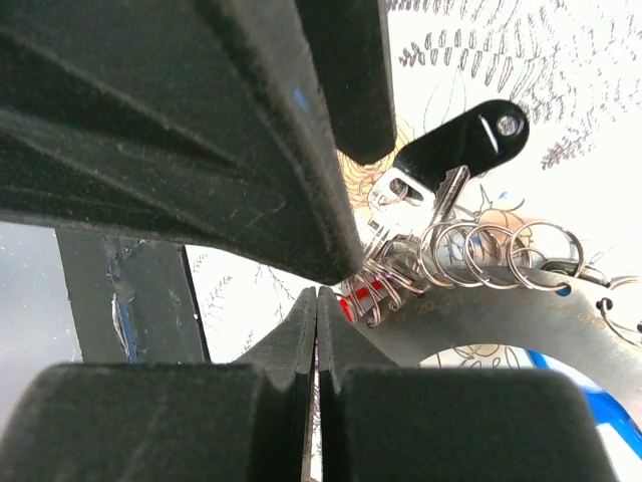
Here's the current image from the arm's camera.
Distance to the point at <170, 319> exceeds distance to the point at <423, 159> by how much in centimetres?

8.5

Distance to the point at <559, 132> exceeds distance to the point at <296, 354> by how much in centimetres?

4.1

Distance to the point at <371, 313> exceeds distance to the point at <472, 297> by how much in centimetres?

2.1

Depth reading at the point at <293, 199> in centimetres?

6.2

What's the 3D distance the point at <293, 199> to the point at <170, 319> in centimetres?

19.3

